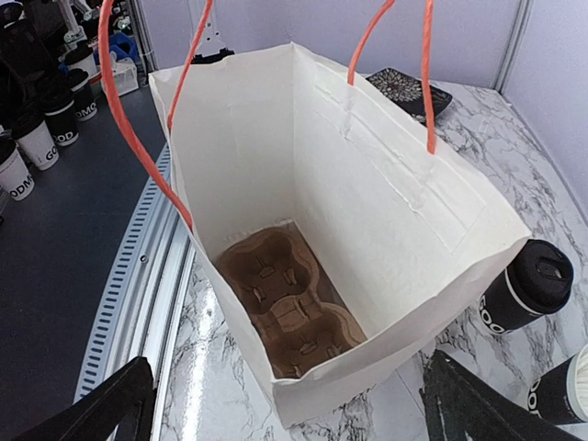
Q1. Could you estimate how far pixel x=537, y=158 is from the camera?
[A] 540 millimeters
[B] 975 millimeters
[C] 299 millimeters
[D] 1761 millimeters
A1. [A]

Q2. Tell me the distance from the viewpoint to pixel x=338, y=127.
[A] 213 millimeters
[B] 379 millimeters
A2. [A]

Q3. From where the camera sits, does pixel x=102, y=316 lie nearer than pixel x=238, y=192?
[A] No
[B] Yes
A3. [A]

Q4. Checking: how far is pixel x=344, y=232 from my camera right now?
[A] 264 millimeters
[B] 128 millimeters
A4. [A]

